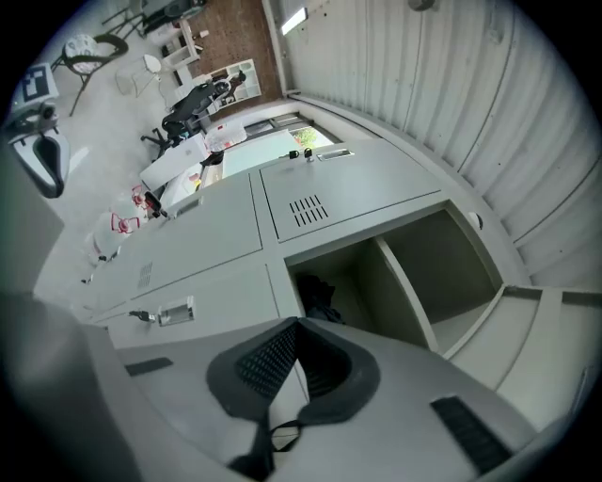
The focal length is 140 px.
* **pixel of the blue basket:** no blue basket in view
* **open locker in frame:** yes
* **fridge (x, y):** not in the image
